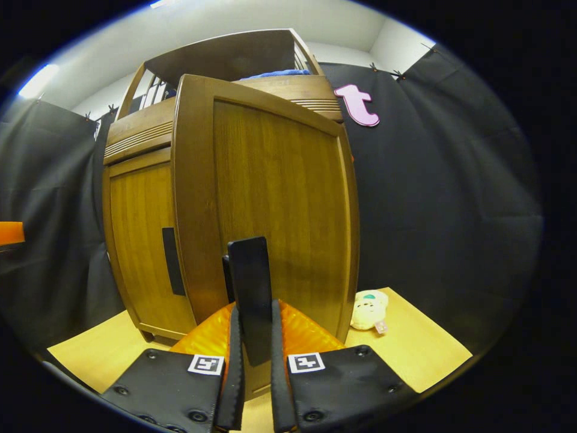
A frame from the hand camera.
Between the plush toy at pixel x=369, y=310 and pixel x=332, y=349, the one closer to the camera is pixel x=332, y=349.
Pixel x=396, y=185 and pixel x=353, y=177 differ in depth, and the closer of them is pixel x=353, y=177.
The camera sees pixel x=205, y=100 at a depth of 14.1 cm.
